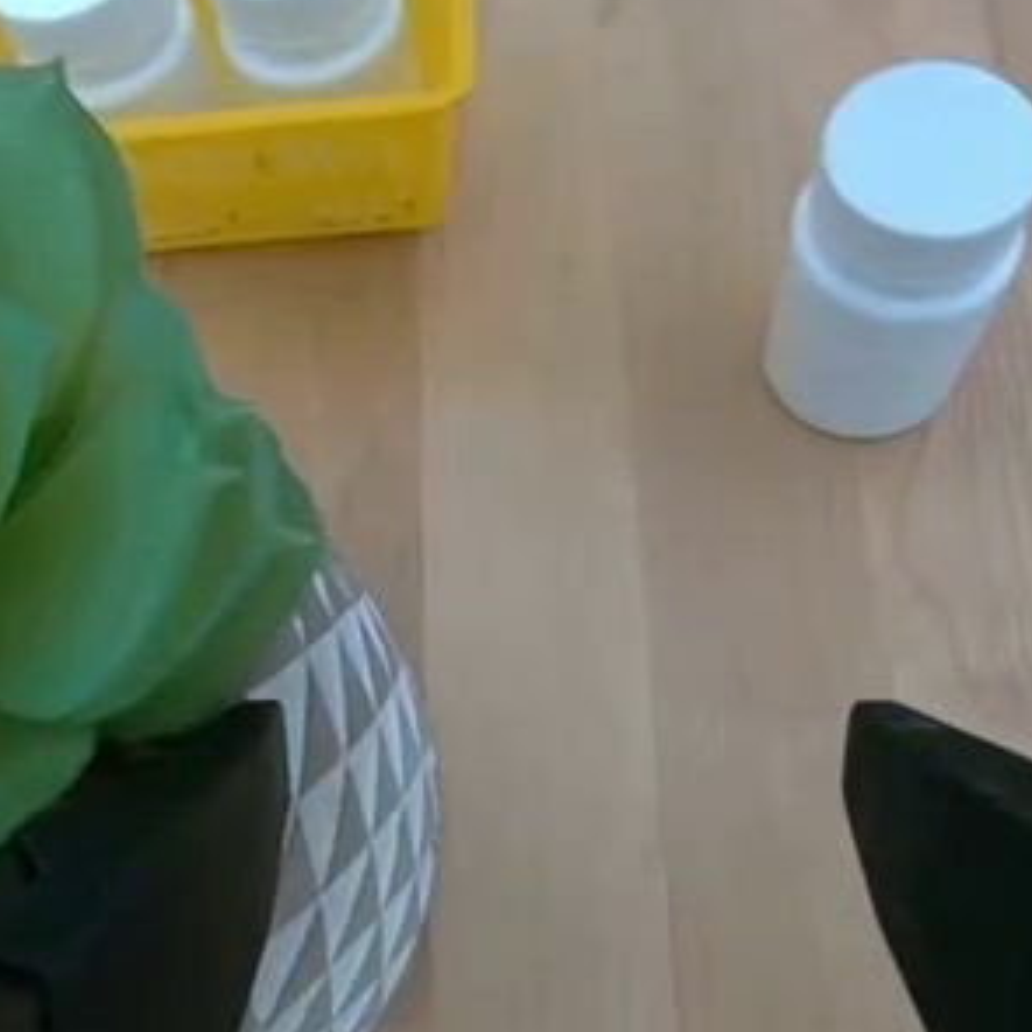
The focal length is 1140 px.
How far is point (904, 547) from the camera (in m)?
0.233
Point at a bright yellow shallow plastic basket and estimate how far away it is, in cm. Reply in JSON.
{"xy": [285, 173], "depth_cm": 24.5}
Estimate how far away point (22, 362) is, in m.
0.087
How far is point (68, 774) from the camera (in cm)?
8.7
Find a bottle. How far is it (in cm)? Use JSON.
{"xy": [914, 208], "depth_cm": 18.4}
